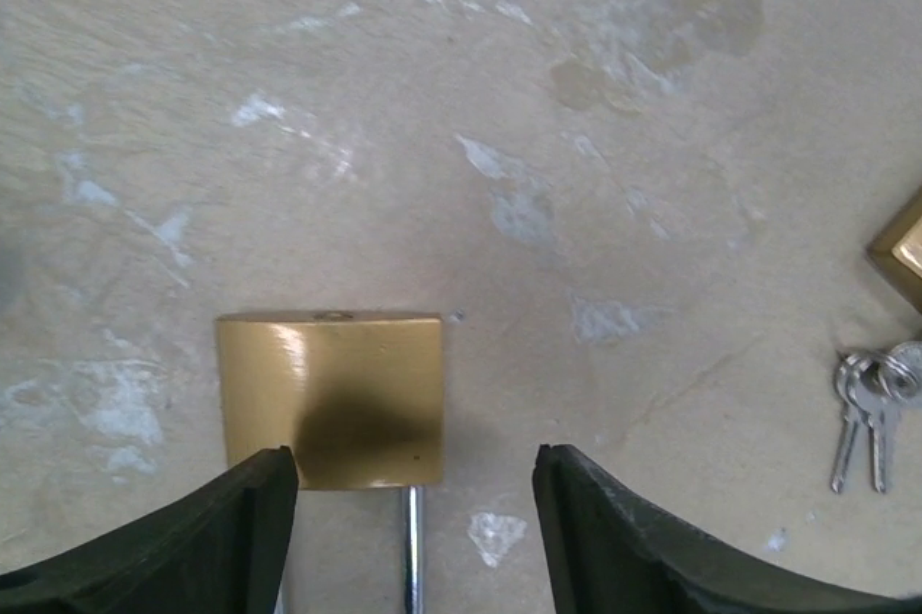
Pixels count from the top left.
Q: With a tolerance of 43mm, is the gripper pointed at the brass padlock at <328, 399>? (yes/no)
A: Yes.
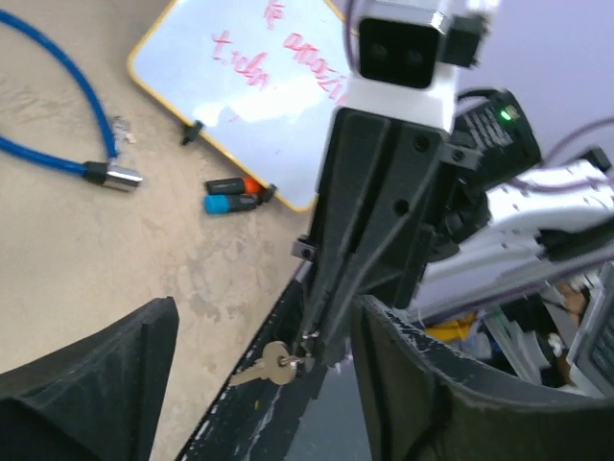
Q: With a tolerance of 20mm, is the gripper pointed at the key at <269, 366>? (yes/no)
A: No.
